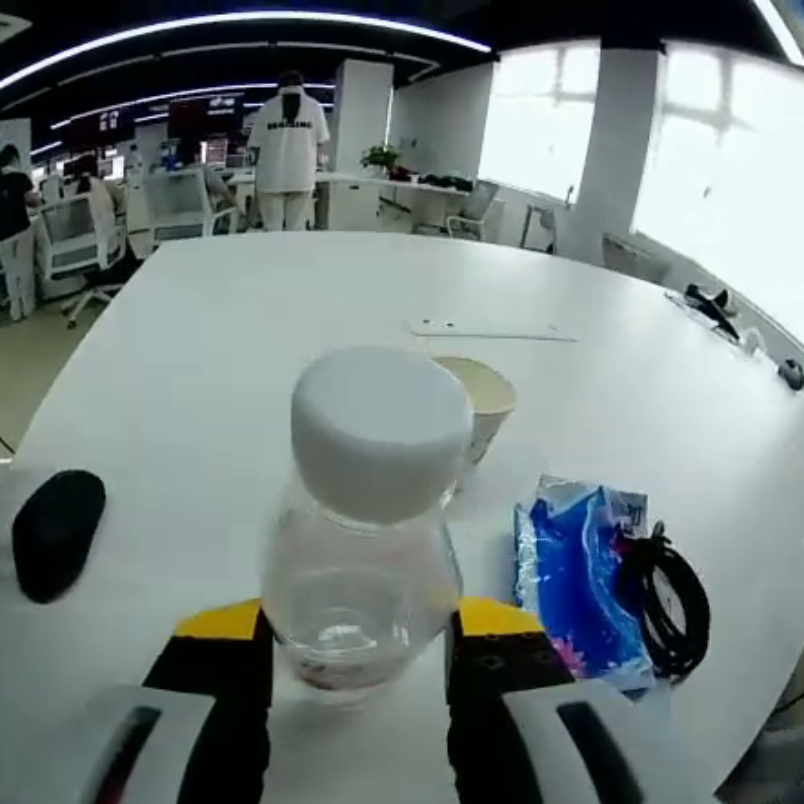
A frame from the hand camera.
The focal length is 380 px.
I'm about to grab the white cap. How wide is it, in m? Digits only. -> 0.028
